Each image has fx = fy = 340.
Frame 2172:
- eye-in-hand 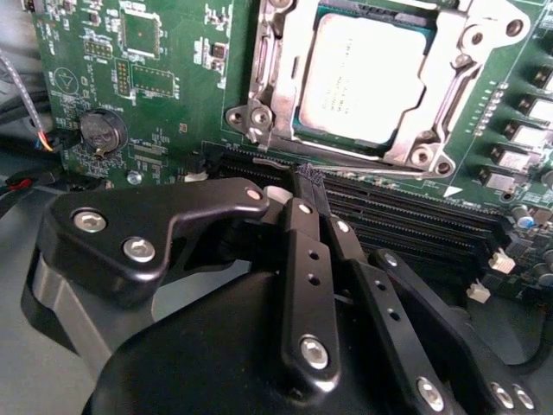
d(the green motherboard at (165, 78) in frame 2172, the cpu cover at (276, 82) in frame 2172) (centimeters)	5.2
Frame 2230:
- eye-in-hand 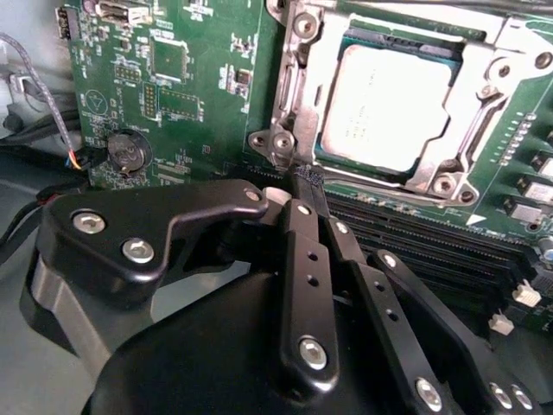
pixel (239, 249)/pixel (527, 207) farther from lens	pixel (527, 207)
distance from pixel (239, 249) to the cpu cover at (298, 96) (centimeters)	6.7
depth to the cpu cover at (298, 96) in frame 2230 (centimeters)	13.6
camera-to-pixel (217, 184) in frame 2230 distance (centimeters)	10.7
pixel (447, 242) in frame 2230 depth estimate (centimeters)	15.8
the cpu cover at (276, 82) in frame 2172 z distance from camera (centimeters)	13.6
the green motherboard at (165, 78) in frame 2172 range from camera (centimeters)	15.2
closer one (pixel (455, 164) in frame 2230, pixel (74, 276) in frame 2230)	pixel (74, 276) in frame 2230
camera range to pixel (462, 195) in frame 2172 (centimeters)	15.5
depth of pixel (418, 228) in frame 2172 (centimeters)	16.5
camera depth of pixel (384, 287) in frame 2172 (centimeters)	9.6
